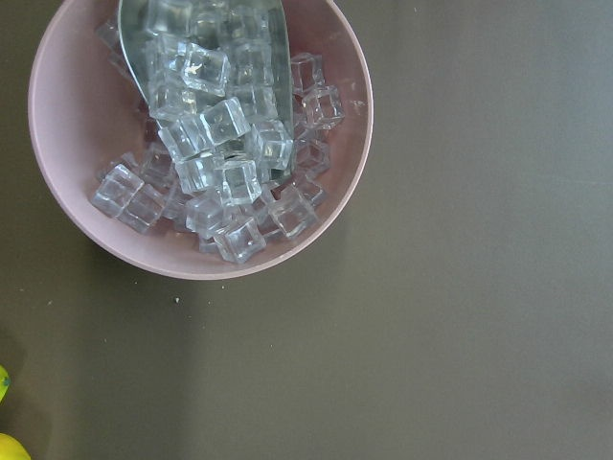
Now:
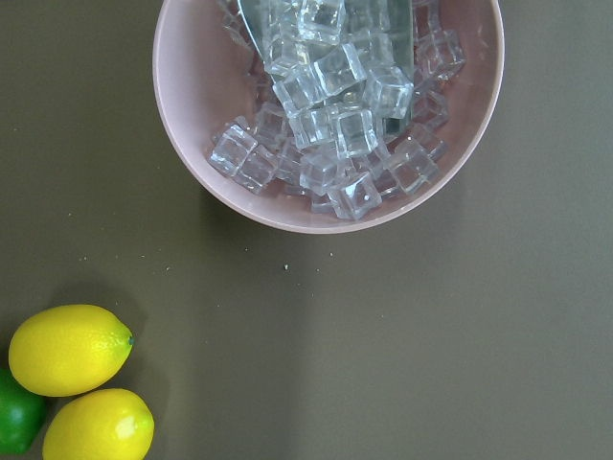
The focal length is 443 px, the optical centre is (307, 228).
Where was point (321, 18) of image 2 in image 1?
[204, 73]
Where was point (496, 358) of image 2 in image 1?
[374, 381]
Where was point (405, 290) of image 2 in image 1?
[293, 321]
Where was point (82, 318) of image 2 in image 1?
out of view
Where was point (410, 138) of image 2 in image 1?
[294, 183]
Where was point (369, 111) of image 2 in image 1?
[252, 162]
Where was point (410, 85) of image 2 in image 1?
[290, 141]
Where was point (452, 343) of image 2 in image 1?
[335, 369]
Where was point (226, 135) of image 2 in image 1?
[109, 177]
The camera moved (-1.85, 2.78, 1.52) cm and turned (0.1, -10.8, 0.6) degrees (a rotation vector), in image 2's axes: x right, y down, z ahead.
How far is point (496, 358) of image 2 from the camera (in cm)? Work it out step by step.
Match in image 1: (374, 381)
Lens distortion: small
Without the rotation = (374, 381) rotated by (-0.1, 10.8, -0.6) degrees = (465, 388)
Shift in x = 465 - 496 = -31 px
Pixels from centre = 465 - 307 = 158 px
Depth = (focal length · move right - pixels from centre · move ahead) / shift = (443 · (-1.85) - 158 · 1.52) / (-31) = (-819.55 - 240.16) / (-31) = -1059.71 / (-31) = 34.2 cm
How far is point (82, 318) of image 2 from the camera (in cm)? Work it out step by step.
Match in image 1: out of view, so can't triangulate
Depth ≈ 33.1 cm
